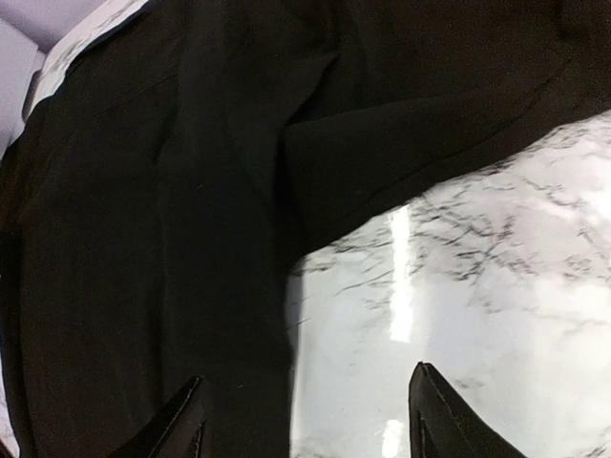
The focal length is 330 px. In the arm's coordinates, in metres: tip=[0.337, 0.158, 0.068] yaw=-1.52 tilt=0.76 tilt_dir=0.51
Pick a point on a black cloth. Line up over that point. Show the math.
Black cloth: pixel (223, 137)
Going straight down, the gripper lands at: (346, 360)
Gap right in the image ~ -0.048 m
Gap up in the image ~ 0.105 m
Image right, in the arm's axes = (cos(yaw), sin(yaw)) = (cos(-1.52), sin(-1.52)) = (0.051, -0.999)
Image up, in the arm's axes = (-sin(yaw), cos(yaw)) = (0.999, 0.051)
Move = gap right * image right + gap up * image up = -0.048 * (0.051, -0.999) + 0.105 * (0.999, 0.051) = (0.102, 0.053) m
New position = tip + move = (0.337, 0.158) + (0.102, 0.053) = (0.439, 0.211) m
Length of the move = sqrt(0.102**2 + 0.053**2) = 0.115 m
Lined up to begin with (within 0.02 m)? 0.115 >= 0.02, so no
